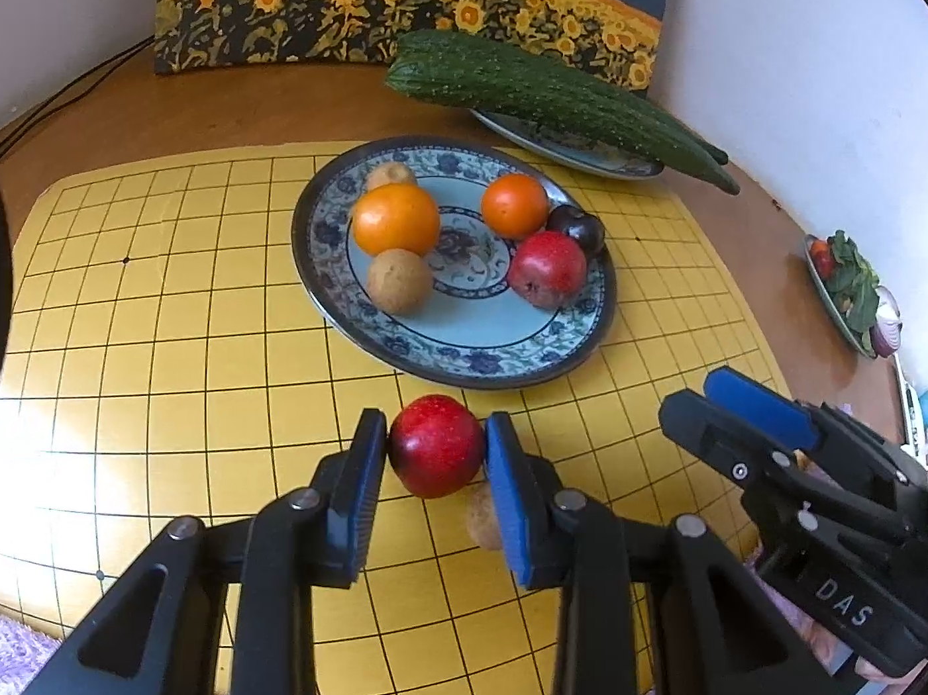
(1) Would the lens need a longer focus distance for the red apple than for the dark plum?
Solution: no
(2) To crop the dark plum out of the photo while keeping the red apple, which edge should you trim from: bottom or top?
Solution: top
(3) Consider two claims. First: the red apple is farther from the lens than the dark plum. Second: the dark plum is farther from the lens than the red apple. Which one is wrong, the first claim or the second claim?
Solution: the first claim
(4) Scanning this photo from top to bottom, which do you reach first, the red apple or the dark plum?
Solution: the dark plum
